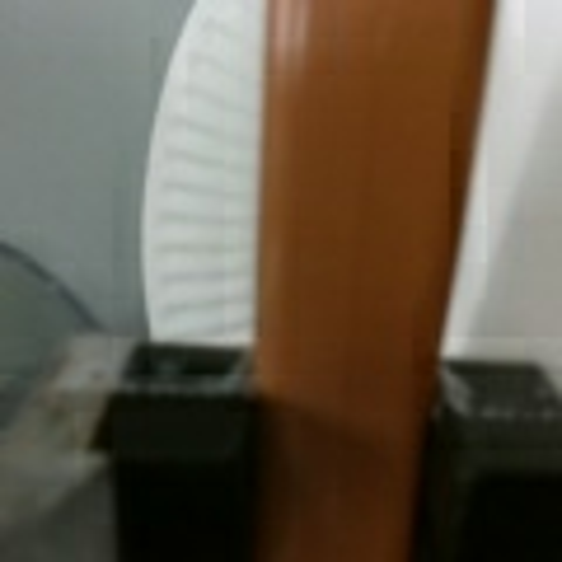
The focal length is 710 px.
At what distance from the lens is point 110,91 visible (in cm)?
24.2

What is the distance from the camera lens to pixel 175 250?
0.206m

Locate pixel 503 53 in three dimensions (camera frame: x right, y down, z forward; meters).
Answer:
(0.044, -0.056, 0.160)

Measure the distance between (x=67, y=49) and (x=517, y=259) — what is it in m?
0.176

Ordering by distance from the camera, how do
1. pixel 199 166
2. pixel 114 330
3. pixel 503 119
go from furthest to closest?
pixel 114 330
pixel 199 166
pixel 503 119

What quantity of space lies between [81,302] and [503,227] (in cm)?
15.5

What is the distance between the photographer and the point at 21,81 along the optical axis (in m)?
0.264

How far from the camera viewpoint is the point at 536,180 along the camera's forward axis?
0.530 feet

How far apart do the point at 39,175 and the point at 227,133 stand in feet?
0.327

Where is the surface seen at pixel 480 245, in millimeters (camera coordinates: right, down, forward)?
(42, -14, 168)

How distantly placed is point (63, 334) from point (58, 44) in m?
0.102

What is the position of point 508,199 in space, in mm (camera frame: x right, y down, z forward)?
(47, -24, 165)

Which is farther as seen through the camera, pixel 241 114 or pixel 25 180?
pixel 25 180

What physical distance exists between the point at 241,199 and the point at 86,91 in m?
0.085

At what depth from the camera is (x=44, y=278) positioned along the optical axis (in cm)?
26.0

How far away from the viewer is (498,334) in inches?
6.64

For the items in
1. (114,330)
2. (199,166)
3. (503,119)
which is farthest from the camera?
(114,330)

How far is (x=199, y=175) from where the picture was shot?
0.661ft

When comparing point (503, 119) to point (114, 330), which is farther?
point (114, 330)

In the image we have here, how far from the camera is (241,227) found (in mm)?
203

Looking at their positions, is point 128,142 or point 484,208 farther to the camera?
point 128,142

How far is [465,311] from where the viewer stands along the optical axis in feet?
0.566

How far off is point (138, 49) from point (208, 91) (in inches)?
2.10
